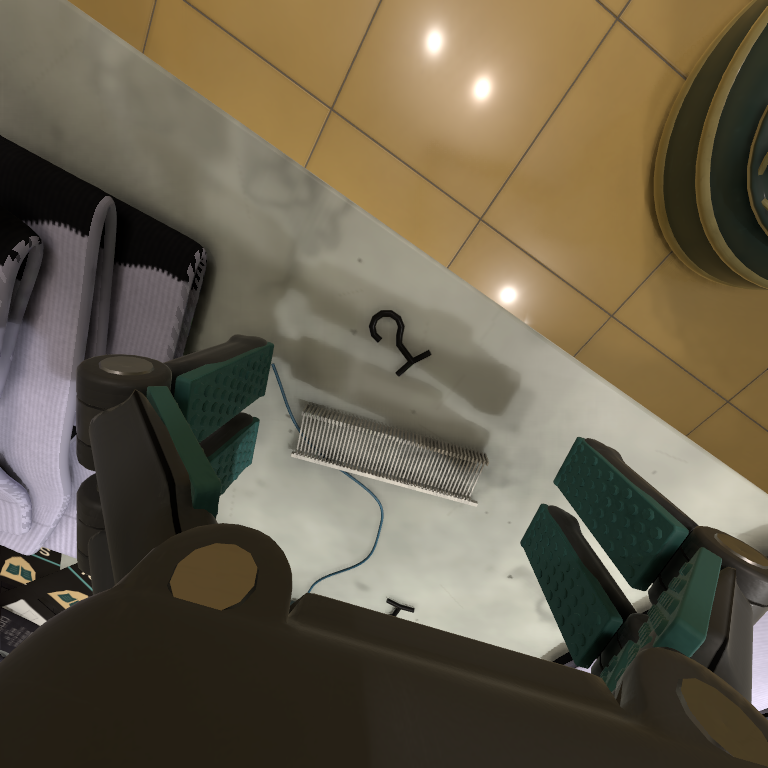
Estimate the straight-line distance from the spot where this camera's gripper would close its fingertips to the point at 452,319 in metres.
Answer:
0.06

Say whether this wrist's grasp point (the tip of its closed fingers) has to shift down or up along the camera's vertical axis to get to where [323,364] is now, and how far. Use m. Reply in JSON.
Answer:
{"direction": "up", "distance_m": 0.034}

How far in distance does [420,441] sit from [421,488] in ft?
0.09

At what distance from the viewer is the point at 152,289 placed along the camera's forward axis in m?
0.13

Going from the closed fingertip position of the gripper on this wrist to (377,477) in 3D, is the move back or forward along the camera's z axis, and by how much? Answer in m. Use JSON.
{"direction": "forward", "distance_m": 0.040}

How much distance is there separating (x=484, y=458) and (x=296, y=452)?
0.09m

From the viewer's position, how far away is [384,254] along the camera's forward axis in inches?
5.24

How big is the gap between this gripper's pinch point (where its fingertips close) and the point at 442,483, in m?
0.06

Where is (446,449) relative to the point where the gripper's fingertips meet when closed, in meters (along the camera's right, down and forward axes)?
(0.021, 0.005, 0.029)

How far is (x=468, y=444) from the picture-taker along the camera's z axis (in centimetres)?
16.1

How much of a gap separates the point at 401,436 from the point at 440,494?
0.125ft

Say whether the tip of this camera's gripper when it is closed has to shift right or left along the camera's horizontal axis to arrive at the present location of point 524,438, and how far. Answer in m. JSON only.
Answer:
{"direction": "right", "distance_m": 0.057}

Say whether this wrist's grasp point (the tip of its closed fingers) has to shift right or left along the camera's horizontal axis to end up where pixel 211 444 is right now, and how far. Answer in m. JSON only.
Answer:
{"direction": "left", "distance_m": 0.061}

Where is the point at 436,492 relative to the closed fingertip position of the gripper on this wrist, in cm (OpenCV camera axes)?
(1.8, 2.9, 4.0)

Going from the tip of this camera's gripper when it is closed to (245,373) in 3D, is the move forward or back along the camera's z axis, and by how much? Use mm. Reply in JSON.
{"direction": "back", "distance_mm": 27}

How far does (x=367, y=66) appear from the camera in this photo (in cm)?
69.6

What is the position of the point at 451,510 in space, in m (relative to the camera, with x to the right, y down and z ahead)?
(0.035, 0.066, 0.176)

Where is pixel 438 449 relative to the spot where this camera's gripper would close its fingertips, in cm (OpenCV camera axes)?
(1.7, 0.5, 2.8)

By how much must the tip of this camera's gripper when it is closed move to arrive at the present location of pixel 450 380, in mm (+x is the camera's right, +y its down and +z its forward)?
(21, -26, 23)

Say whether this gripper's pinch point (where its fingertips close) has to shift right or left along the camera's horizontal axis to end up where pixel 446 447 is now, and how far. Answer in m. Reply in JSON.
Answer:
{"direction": "right", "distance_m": 0.021}
